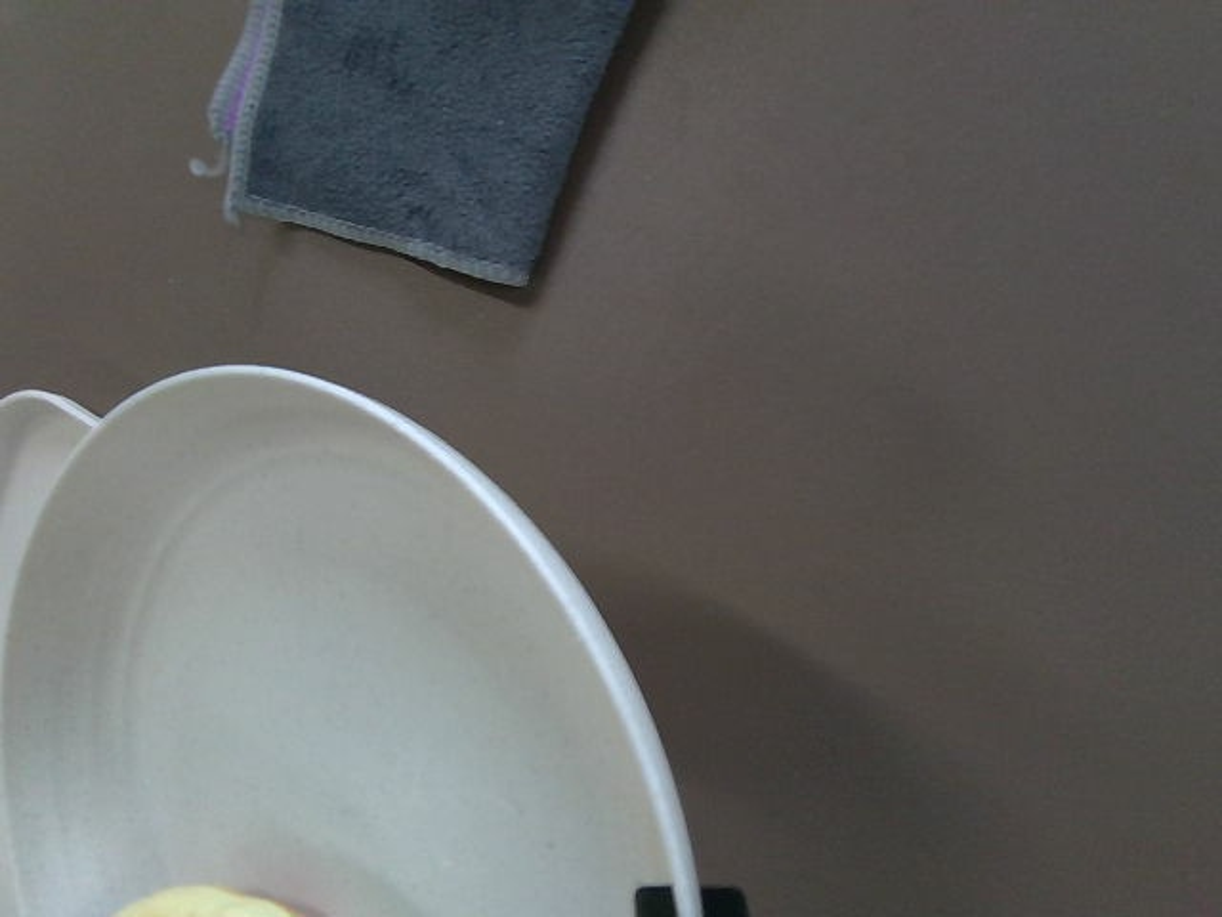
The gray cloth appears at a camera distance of 291 millimeters.
